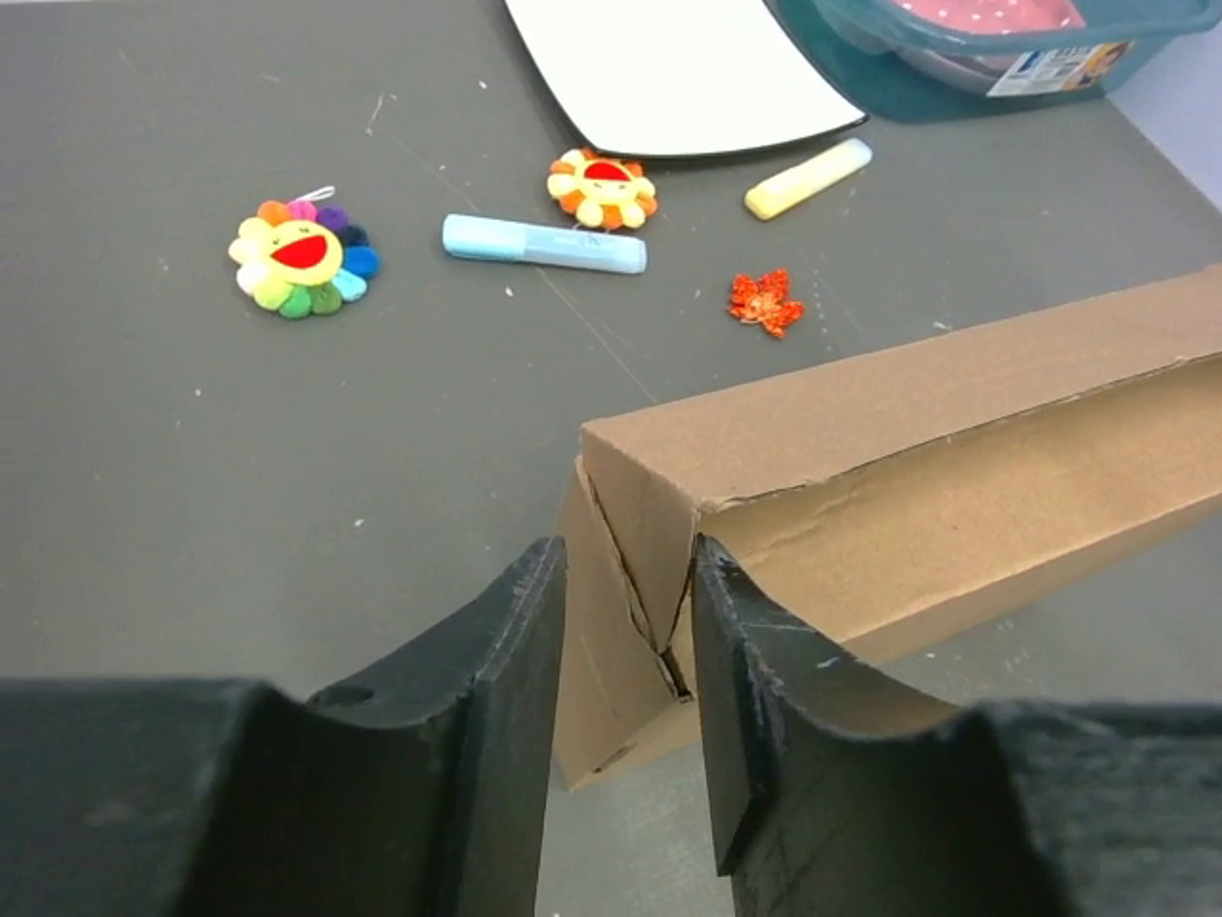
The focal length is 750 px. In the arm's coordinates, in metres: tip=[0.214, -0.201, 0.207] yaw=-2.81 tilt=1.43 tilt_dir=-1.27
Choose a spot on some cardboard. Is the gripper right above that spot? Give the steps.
Cardboard: pixel (909, 491)
Spot straight below the gripper: (601, 608)
Error right in the image ≈ 0.076 m
Error up in the image ≈ 0.031 m
Image right, in the arm's axes = (cos(yaw), sin(yaw)) = (cos(-2.81), sin(-2.81)) = (-0.946, -0.326)
Image up, in the arm's axes = (-sin(yaw), cos(yaw)) = (0.326, -0.946)
Move = error right × image right + error up × image up = 0.076 × (-0.946, -0.326) + 0.031 × (0.326, -0.946) = (-0.062, -0.054) m
Target = tip + move = (0.214, -0.201) + (-0.062, -0.054) = (0.152, -0.255) m
Length of the move = √((-0.062)² + (-0.054)²) = 0.082 m
Lined up (within 0.02 m)? 0.082 ≥ 0.02, so no
